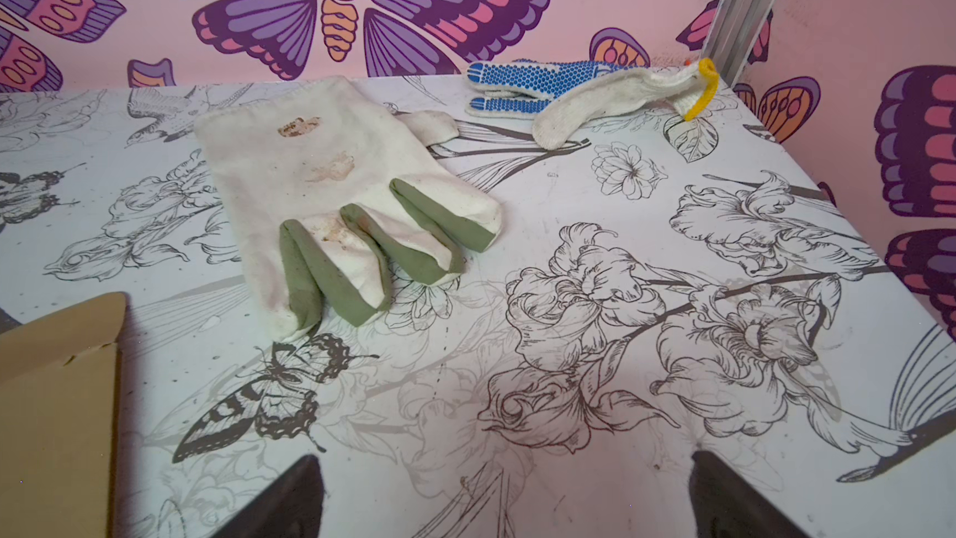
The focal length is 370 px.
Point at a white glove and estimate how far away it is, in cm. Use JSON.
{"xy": [332, 185], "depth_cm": 26.5}
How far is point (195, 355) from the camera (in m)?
0.196
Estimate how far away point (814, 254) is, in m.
0.240
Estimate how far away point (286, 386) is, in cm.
18.7
